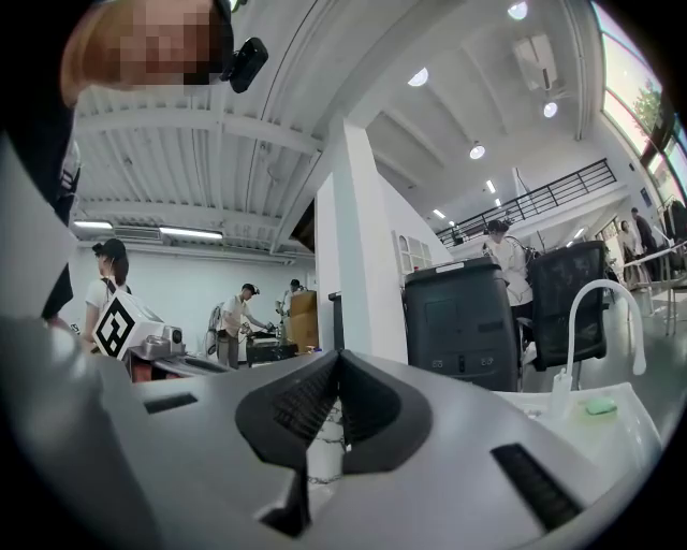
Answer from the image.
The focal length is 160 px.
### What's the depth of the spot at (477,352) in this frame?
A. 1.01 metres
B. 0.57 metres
B. 0.57 metres

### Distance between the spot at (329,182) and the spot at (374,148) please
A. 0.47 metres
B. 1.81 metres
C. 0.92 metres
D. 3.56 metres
D. 3.56 metres

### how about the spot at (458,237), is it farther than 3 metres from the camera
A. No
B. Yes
B. Yes

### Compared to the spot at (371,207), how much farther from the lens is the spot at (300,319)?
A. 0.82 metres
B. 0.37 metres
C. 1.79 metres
A. 0.82 metres

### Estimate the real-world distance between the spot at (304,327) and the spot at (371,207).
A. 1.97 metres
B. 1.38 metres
B. 1.38 metres

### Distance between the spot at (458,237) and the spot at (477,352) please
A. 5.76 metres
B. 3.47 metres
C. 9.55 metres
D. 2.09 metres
A. 5.76 metres

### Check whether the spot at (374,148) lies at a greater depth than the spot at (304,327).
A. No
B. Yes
B. Yes

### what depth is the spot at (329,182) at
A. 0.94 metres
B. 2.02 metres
B. 2.02 metres

